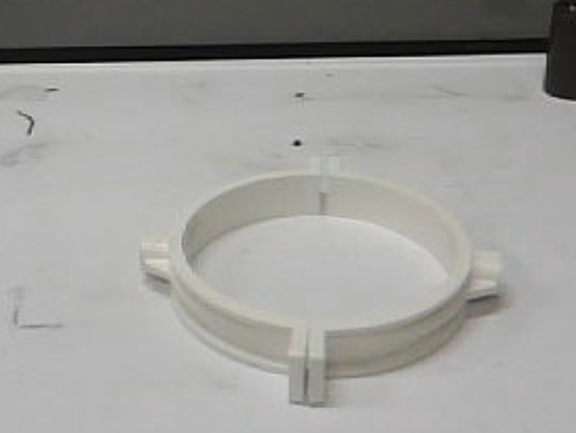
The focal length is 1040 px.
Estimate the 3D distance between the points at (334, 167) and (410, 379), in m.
0.169
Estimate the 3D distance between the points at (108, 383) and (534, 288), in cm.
17.7
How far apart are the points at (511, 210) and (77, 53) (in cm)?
30.7
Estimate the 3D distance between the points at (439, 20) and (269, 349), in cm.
34.3
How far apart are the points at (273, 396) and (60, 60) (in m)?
0.354
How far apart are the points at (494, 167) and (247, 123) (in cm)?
13.8
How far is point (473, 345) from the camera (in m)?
0.388
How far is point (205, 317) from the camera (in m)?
0.389
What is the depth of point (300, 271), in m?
0.439
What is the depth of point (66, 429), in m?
0.351
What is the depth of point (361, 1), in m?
0.655
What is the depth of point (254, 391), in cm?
36.8
